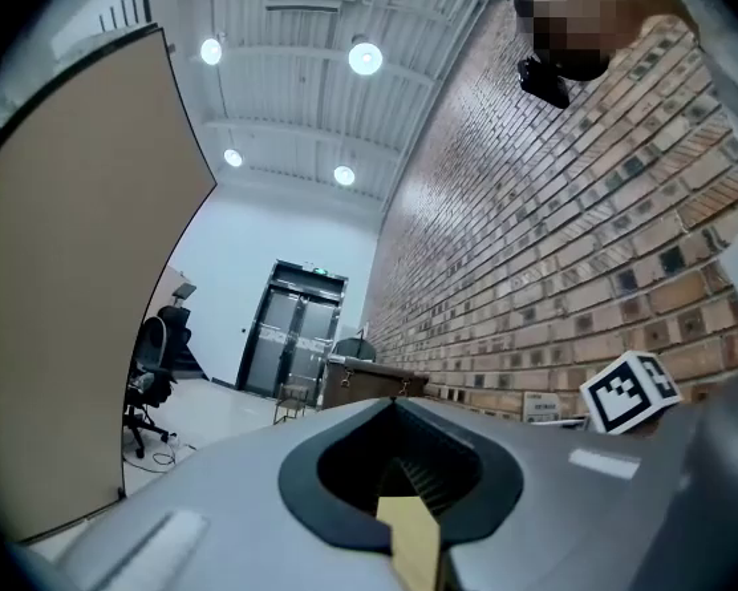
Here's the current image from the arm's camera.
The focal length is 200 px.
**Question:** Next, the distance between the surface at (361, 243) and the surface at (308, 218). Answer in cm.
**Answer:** 155.1 cm or so.

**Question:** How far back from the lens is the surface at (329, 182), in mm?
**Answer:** About 5288 mm from the camera.

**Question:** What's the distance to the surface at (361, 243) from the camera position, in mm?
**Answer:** Roughly 5079 mm.

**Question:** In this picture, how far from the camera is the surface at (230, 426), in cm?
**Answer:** Close to 188.5 cm.

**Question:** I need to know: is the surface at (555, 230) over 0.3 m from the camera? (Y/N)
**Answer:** Y

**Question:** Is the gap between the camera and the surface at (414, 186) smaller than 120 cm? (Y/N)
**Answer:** N

